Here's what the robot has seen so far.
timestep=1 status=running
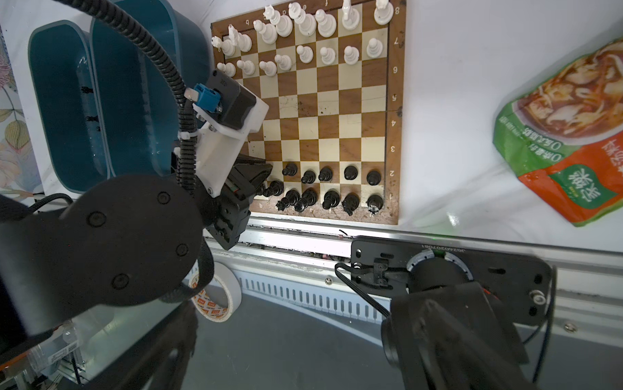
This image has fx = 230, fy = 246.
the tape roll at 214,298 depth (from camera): 42.6 centimeters
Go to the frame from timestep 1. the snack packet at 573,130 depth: 19.9 centimeters
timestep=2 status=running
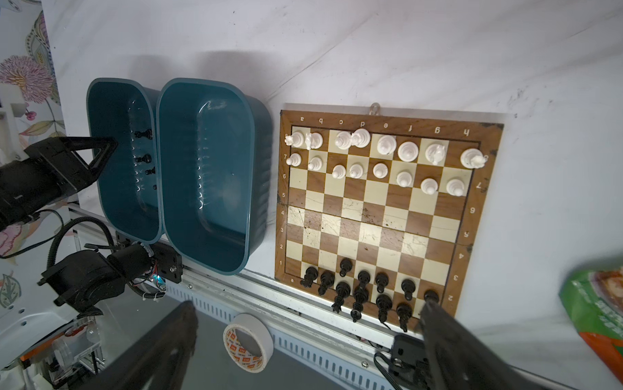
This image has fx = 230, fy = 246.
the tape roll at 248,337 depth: 44.4 centimeters
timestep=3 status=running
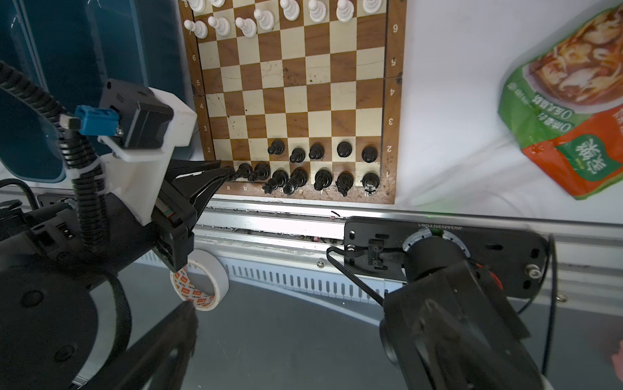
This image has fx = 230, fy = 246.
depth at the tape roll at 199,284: 40.0 centimeters
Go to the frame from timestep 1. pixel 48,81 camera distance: 37.8 centimeters
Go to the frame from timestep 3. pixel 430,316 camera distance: 9.1 centimeters
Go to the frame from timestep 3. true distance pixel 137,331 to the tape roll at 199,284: 25.9 centimeters
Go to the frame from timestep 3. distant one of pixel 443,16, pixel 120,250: Pixel 443,16
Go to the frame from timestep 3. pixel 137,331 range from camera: 51.1 centimeters
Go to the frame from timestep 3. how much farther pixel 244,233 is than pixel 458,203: 10.0 centimeters
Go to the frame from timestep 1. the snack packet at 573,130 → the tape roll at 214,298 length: 51.6 centimeters
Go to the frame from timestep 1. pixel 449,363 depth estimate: 8.2 centimeters
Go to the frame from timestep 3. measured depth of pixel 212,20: 23.1 centimeters
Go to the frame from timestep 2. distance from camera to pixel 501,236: 25.1 centimeters
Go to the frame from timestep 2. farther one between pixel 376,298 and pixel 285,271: Pixel 285,271
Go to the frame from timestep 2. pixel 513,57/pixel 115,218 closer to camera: Pixel 513,57
